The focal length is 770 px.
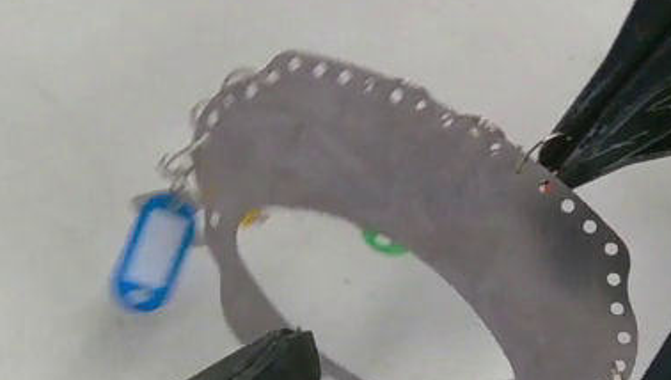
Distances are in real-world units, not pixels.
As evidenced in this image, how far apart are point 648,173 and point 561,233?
0.342 m

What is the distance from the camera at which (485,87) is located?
52.8 centimetres

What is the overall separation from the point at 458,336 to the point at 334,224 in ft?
0.309

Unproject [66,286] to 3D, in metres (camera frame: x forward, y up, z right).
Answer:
(0.392, -0.046, -0.122)

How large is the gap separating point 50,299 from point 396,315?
0.168 m

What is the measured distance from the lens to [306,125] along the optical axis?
0.868 feet

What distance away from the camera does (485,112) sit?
20.33 inches

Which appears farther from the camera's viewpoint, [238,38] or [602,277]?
[238,38]

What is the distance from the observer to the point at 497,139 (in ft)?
0.769

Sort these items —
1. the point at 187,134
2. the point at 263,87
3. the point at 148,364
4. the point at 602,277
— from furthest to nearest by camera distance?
the point at 187,134 > the point at 148,364 > the point at 263,87 > the point at 602,277

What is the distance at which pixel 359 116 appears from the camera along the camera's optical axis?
255 mm

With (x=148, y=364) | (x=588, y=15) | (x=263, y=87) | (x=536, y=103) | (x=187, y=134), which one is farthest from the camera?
(x=588, y=15)

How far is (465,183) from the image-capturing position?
0.789 ft

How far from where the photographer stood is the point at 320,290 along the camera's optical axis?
0.423 meters

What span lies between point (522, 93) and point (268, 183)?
307 millimetres

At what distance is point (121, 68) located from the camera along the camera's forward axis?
0.460m

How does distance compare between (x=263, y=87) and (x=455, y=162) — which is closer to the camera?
(x=455, y=162)

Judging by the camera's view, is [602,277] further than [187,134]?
No

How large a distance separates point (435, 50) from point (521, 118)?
74 millimetres

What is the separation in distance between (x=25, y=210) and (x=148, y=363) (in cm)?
9.5

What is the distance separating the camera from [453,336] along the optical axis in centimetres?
42.8

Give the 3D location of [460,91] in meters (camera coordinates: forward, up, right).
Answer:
(0.520, 0.066, 0.085)

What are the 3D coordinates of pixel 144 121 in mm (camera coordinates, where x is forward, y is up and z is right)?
(447, 35, -98)
